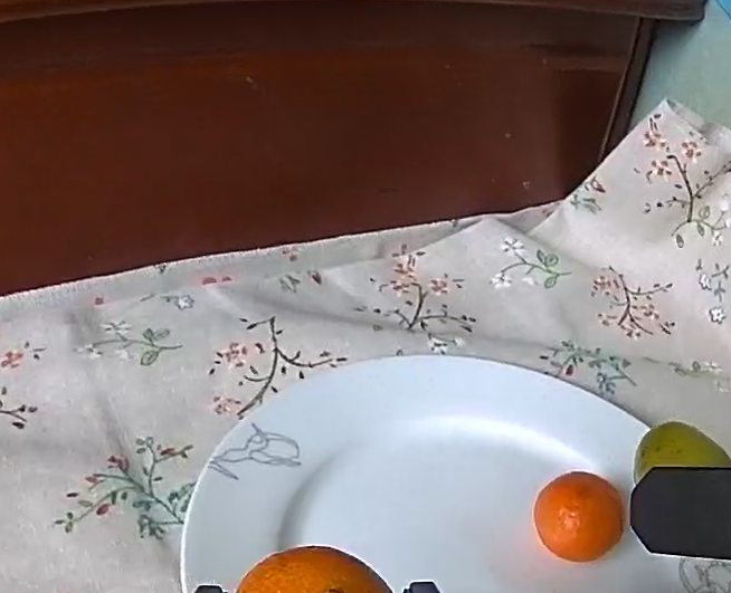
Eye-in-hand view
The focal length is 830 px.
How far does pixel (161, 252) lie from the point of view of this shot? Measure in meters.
Approximately 0.365 meters.
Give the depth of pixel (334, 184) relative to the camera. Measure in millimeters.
Approximately 387 millimeters.
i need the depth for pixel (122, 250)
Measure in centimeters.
Pixel (122, 250) sits about 35.4 centimeters away.
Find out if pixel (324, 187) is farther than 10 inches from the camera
yes
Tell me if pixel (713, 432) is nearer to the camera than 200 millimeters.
no
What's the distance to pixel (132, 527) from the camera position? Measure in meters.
Looks like 0.263 meters.
